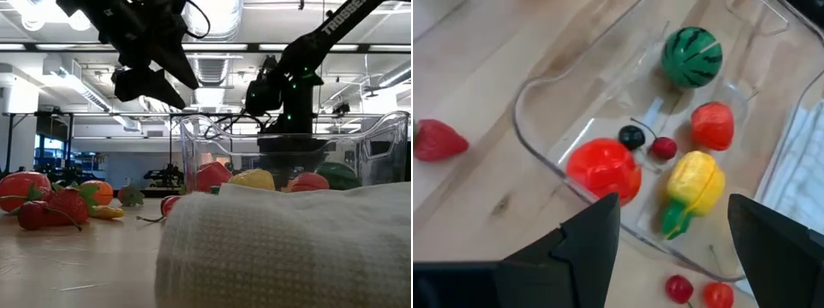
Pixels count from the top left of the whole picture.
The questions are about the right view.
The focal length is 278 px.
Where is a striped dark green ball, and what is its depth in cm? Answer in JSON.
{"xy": [692, 56], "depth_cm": 27.5}
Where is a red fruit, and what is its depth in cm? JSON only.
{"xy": [713, 126], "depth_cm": 26.6}
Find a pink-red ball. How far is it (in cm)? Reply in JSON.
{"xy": [602, 167], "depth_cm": 19.7}
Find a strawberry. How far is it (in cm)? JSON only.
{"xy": [429, 140], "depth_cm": 19.7}
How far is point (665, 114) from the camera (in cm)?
30.1
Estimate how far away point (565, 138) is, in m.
0.256
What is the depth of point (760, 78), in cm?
36.9
